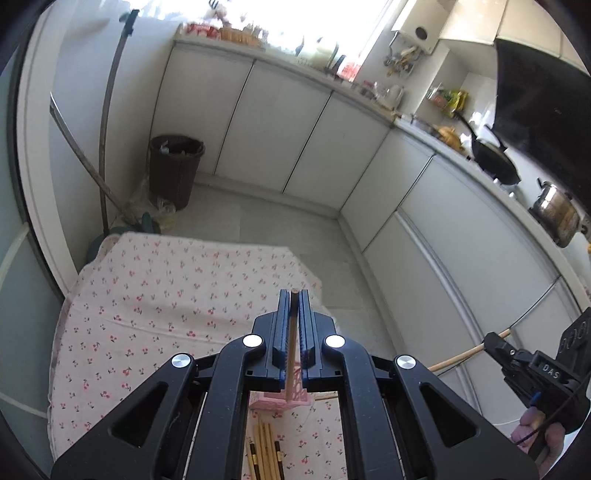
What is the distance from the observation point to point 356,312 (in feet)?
3.215

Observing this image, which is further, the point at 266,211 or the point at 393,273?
the point at 266,211

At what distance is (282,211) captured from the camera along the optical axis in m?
1.345

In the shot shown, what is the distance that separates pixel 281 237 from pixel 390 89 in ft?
4.472

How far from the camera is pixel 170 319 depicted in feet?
1.225

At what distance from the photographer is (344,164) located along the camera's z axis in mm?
1239

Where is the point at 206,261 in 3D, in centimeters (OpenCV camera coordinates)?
(-20.9, 4.9, 51.0)

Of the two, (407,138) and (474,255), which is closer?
(474,255)

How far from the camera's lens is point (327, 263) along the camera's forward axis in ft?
3.821

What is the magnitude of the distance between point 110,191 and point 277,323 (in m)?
0.593

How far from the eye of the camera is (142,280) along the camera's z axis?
398 mm

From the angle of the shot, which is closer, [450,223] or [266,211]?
[450,223]

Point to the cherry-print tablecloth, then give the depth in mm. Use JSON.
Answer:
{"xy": [148, 295], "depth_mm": 380}

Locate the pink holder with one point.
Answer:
(281, 401)

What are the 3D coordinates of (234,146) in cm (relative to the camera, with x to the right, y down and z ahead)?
(-30.6, -48.1, 105.6)

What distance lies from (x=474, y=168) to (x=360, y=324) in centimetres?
80.4

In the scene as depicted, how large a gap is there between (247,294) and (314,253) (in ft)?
2.351

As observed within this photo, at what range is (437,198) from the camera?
0.796 meters

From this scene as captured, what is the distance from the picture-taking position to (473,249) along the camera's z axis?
2.022 ft
